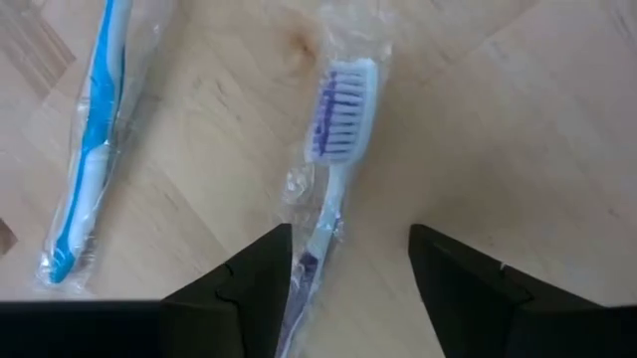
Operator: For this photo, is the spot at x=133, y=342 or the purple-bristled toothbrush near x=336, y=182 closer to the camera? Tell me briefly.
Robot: The nearer one is the spot at x=133, y=342.
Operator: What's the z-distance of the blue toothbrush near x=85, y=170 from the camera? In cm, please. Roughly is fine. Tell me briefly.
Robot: The camera is 11 centimeters from the blue toothbrush near x=85, y=170.
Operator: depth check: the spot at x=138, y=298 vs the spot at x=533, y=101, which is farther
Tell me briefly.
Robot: The spot at x=138, y=298 sits farther back.
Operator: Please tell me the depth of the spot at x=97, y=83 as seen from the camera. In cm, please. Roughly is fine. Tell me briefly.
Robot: Approximately 10 centimeters.
